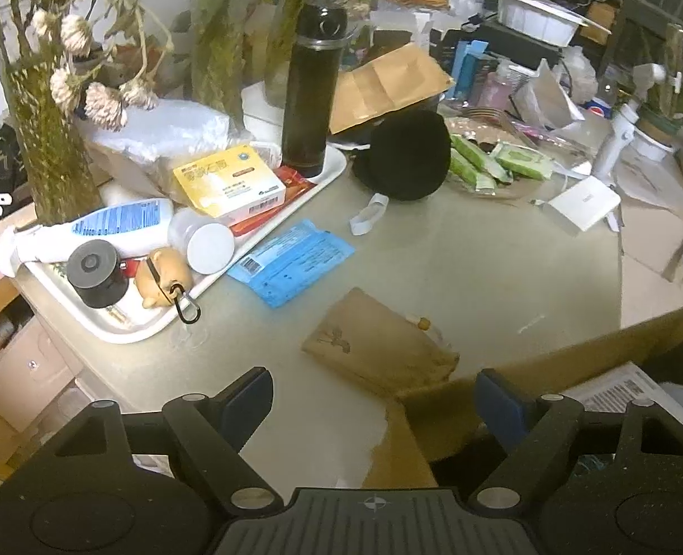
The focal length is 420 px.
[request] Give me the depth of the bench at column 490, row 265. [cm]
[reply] 49.1 centimeters.
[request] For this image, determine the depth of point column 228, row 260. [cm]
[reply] 40.1 centimeters.
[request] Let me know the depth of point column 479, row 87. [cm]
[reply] 78.4 centimeters.
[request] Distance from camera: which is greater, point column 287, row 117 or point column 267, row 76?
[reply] Point column 267, row 76.
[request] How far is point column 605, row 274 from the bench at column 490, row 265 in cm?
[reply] 20.3 centimeters.
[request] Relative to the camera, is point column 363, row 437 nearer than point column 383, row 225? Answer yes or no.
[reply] Yes.
